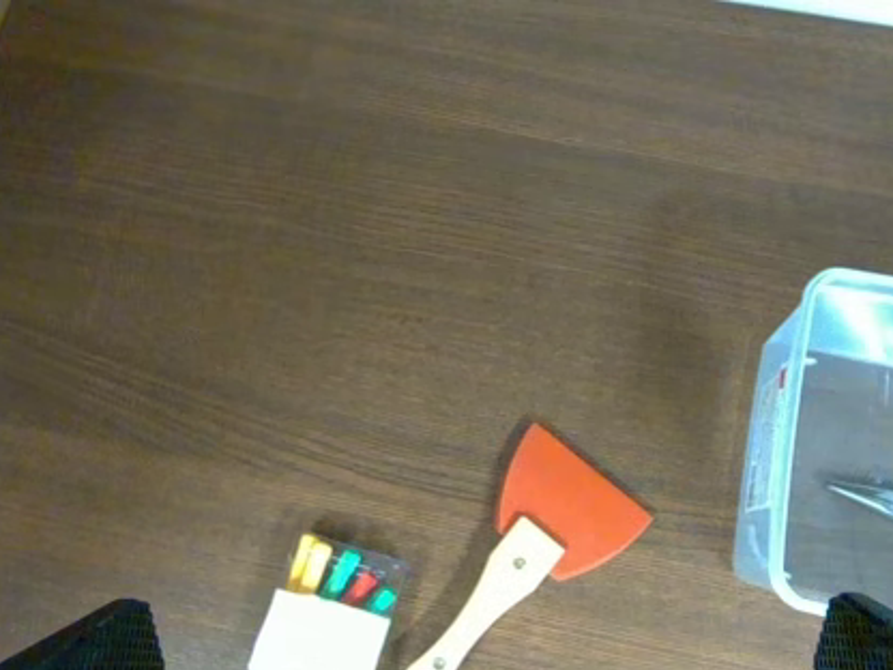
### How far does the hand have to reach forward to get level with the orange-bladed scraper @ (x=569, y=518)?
around 28.8 cm

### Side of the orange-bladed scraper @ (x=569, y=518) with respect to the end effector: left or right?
right

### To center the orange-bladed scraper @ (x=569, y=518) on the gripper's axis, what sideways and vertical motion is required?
4.8 cm right, 19.5 cm down

